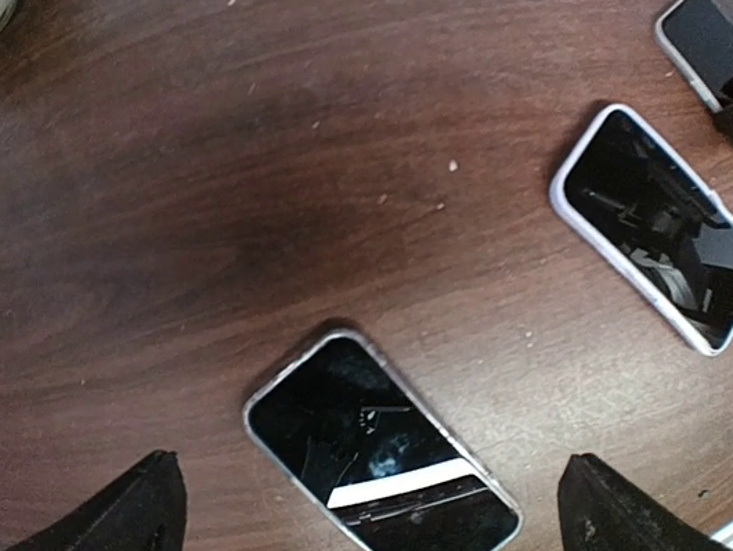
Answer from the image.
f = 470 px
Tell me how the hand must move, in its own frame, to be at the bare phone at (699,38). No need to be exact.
right 214 mm; up 115 mm; forward 208 mm
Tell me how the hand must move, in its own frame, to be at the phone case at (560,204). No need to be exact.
right 93 mm; up 15 mm; forward 147 mm
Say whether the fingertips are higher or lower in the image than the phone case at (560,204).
lower
